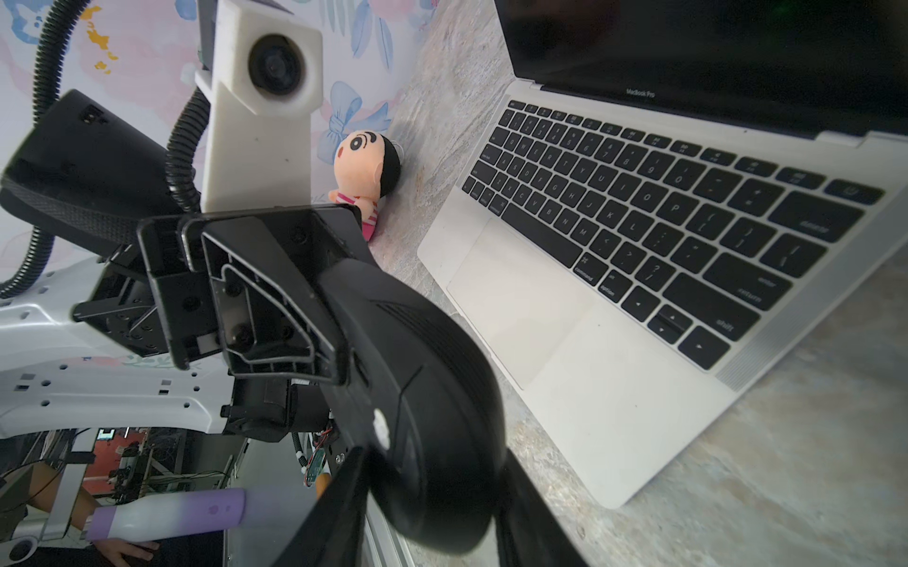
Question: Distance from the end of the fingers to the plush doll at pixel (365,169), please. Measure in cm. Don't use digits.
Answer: Forty-five centimetres

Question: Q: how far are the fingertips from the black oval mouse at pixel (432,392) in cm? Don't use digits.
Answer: Three centimetres

